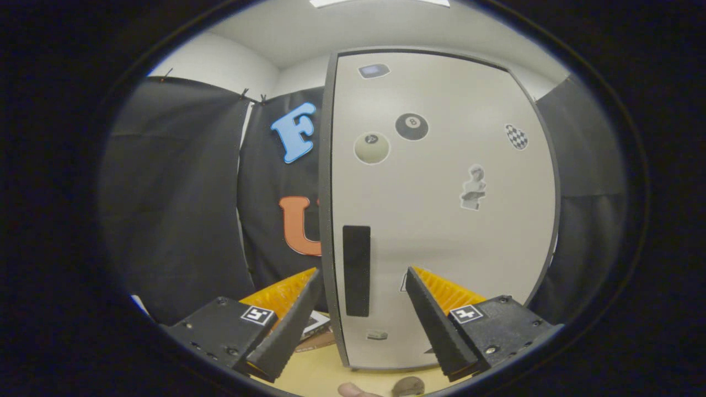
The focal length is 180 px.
Give the 3D distance separating the point at <435, 176> and the point at <389, 120>. (Unit: millimeters) About 100 mm
Please identify which of the point at <389, 120> and the point at <250, 117> is nearest the camera. The point at <389, 120>
how far the point at <250, 117> from the point at <338, 72>
(Unit: millimeters) About 996 mm
Please report how much more distance separates the camera from the point at <276, 147> than from the point at <435, 176>. (Unit: millimeters) About 636 mm
need distance the point at <490, 207> to the point at <286, 235>
(Unit: millimeters) About 829 mm
How far away does the point at <286, 235> sit from the point where this was shot? (Unit: millimeters) About 816 mm
Please report the distance between the lens and the point at <338, 72>. (Unit: millimeters) About 219 mm
The point at <490, 207> is how far from the camera? (Unit: millimeters) About 183 mm
